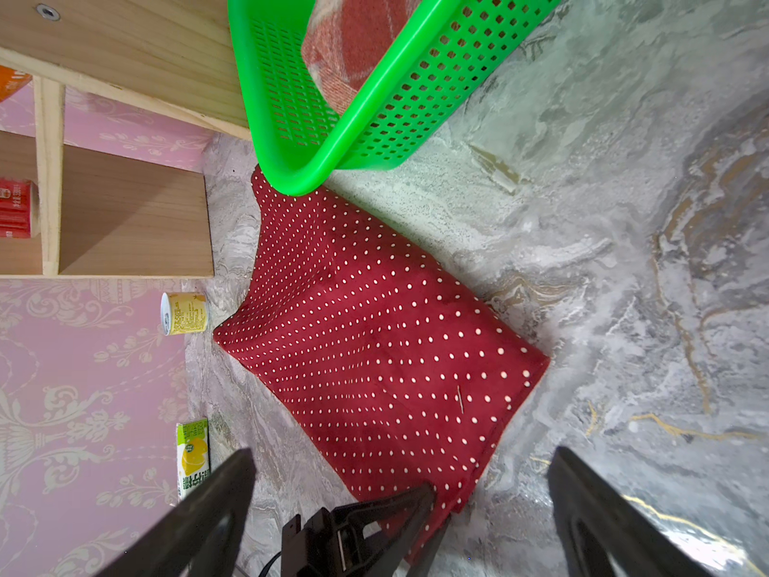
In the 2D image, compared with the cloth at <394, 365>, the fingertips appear lower.
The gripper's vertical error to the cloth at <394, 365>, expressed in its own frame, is 3 in down.
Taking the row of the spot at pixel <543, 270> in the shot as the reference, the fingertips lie below it.
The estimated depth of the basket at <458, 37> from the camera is 7 in.
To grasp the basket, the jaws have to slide right.
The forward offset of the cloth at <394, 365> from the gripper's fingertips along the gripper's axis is 6 in.
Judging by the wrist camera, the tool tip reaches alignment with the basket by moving up.
